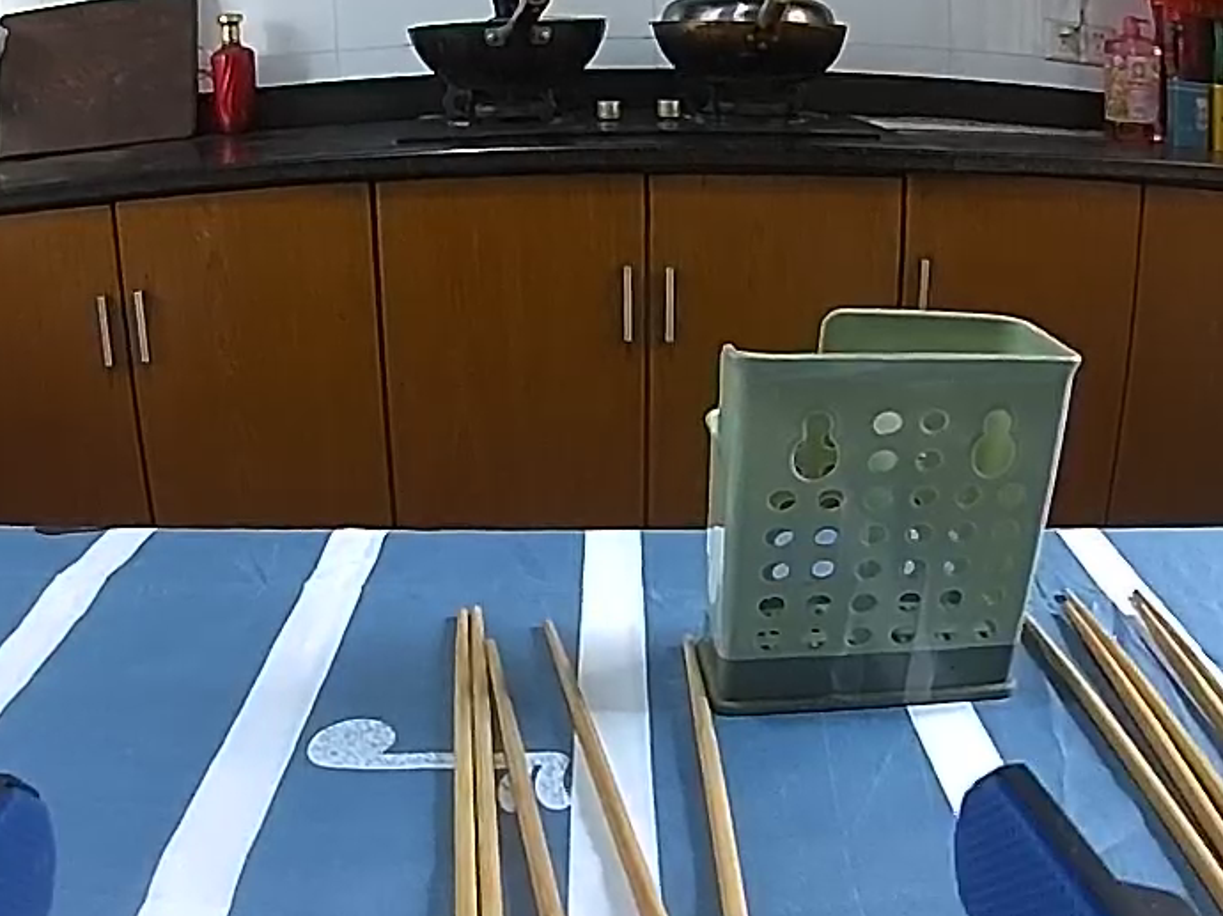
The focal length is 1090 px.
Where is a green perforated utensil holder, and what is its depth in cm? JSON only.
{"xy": [888, 516], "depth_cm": 38.2}
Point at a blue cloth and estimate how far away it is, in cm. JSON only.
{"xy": [162, 746], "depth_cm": 39.9}
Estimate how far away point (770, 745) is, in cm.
39.2
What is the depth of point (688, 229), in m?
1.496
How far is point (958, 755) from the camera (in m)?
0.376
